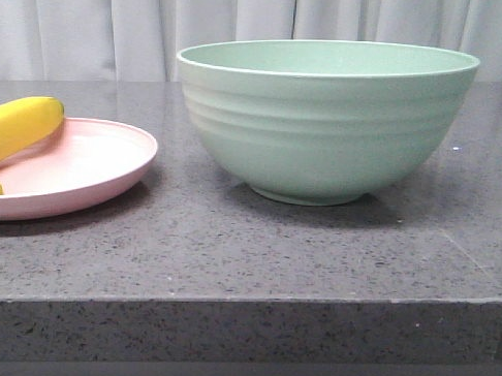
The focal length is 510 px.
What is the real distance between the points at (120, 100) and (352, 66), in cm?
48.8
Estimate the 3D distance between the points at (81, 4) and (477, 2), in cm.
61.2
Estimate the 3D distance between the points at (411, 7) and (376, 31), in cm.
5.8
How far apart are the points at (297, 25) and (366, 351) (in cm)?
66.3
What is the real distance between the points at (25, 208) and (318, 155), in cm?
17.4
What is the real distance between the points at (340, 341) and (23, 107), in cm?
31.0
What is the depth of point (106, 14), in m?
0.803
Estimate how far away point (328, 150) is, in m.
0.289
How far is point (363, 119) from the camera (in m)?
0.278
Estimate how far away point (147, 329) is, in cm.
25.8
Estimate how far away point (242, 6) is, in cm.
79.7
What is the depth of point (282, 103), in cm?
28.0
